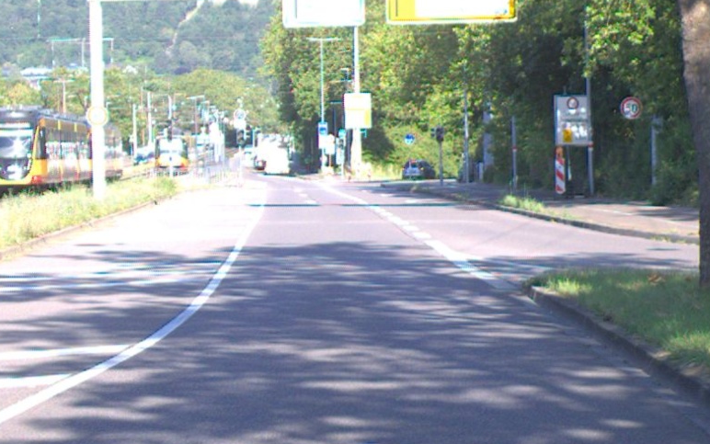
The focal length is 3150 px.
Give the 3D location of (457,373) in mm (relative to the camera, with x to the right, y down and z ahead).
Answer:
(731, 1078, 22507)

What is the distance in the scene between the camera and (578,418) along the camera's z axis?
18578 millimetres

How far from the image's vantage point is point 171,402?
1988 cm

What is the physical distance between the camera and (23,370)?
22.7 m

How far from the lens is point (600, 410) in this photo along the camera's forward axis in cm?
1931

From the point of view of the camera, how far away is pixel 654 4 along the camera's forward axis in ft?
252

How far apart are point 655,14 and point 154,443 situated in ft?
196

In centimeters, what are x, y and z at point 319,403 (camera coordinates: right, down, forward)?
(-22, 114, 1987)

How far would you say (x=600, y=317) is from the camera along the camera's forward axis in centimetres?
2897

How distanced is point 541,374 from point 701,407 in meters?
2.90

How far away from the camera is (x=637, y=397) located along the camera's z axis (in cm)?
2011

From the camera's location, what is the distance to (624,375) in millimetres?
22267

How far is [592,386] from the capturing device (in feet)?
69.1

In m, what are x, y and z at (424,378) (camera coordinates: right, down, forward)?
(0.48, 1.08, 22.04)
